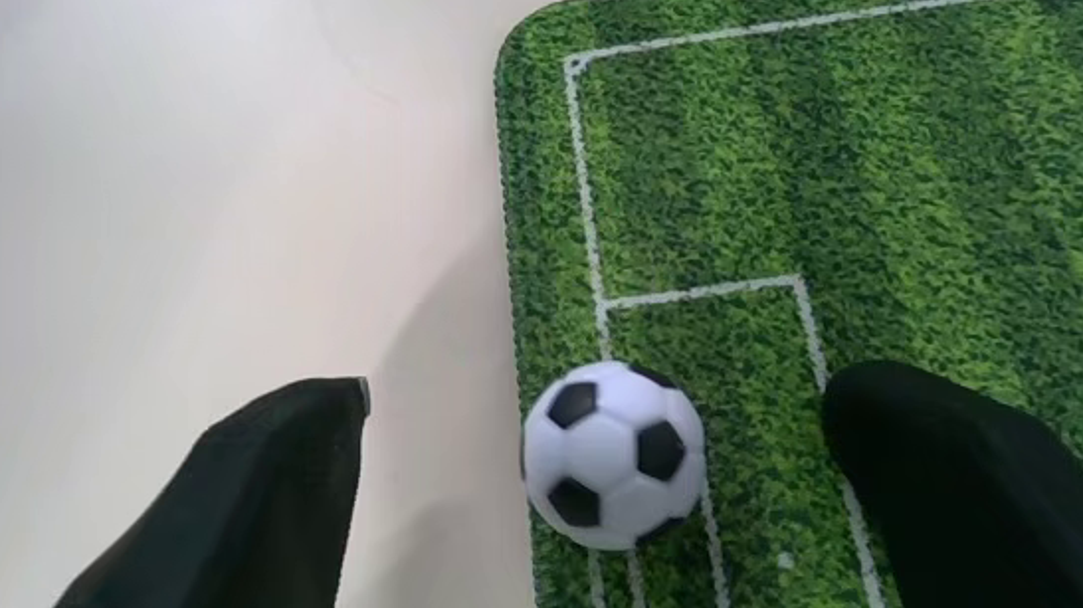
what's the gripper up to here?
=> picking up or placing a small ball
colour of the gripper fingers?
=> black
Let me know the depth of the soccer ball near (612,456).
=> 9.2 cm
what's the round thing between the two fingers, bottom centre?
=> a toy soccer ball
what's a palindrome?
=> A word or phrase that reads the same forwards and backwards, like "level".
